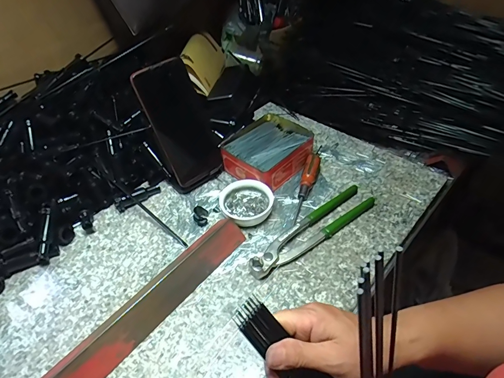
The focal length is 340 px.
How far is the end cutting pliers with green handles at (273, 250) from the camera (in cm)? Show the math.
Opposite edges: (257, 279), (372, 197)
True size across the line of sight ≈ 18.4 cm
Size in pixels = √((372 - 257)² + (279 - 197)²) = 141 px
Distance from the camera = focal length · true size / size in pixels = 340 · 18.4 / 141 = 44.4 cm
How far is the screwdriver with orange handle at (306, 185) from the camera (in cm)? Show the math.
Opposite edges: (320, 146), (293, 224)
True size across the line of sight ≈ 11.8 cm
Size in pixels = √((320 - 293)² + (224 - 146)²) = 83 px
Distance from the camera = focal length · true size / size in pixels = 340 · 11.8 / 83 = 48.3 cm
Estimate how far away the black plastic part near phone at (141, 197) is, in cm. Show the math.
Opposite edges: (115, 207), (158, 186)
True size across the line of sight ≈ 7.1 cm
Size in pixels = √((158 - 115)² + (207 - 186)²) = 48 px
Distance from the camera = focal length · true size / size in pixels = 340 · 7.1 / 48 = 50.3 cm
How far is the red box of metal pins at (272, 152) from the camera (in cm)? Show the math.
Opposite edges: (231, 136), (300, 170)
True size across the line of sight ≈ 12.0 cm
Size in pixels = √((300 - 231)² + (170 - 136)²) = 77 px
Distance from the camera = focal length · true size / size in pixels = 340 · 12.0 / 77 = 53.0 cm
